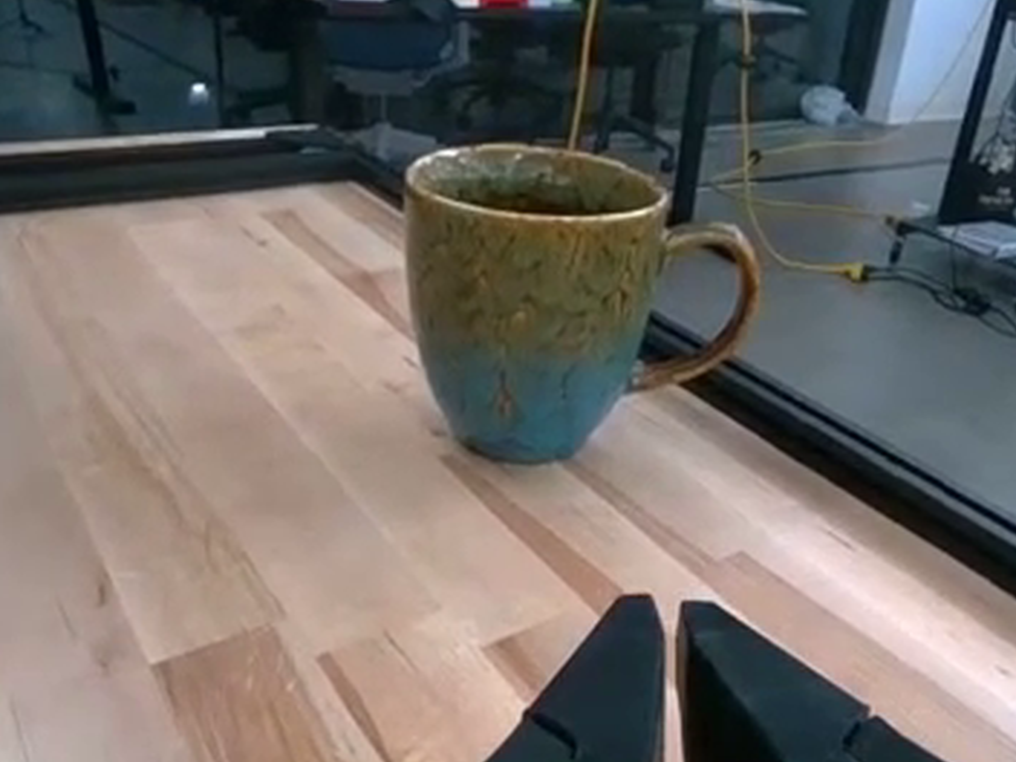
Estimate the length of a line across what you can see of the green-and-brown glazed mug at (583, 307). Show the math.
Physical size ~ 12.6 cm
Edge pixels: (583, 154), (583, 443)
Size in pixels = 443 - 154 = 289 px
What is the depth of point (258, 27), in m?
2.664
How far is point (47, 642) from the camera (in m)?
0.288
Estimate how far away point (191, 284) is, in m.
0.537
